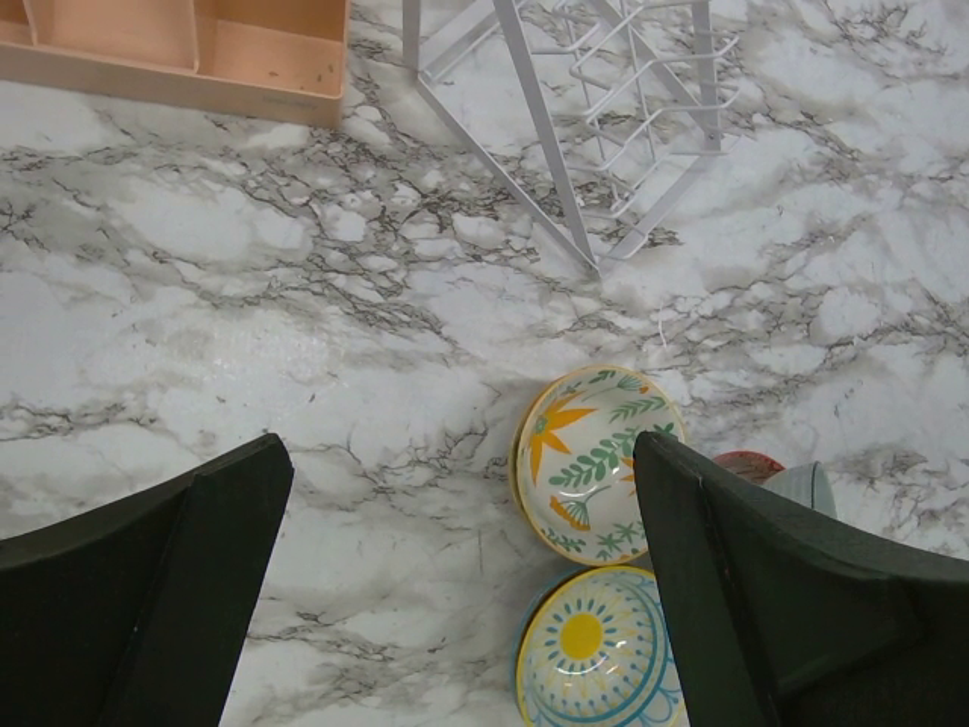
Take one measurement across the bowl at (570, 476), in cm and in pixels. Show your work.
True span ≈ 12.1 cm
Edges: (560, 553), (624, 368)
Apparent span = √((624 − 560)² + (553 − 368)²) = 196 px
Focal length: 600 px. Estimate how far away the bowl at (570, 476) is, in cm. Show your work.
Distance from the camera = focal length × true span / apparent span = 600 × 12.1 / 196 = 37.0 cm
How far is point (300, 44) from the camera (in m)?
0.394
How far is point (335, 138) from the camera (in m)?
0.401
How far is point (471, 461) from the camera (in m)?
0.415
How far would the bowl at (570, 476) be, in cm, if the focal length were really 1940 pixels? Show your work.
Distance from the camera = focal length × true span / apparent span = 1940 × 12.1 / 196 = 119.8 cm
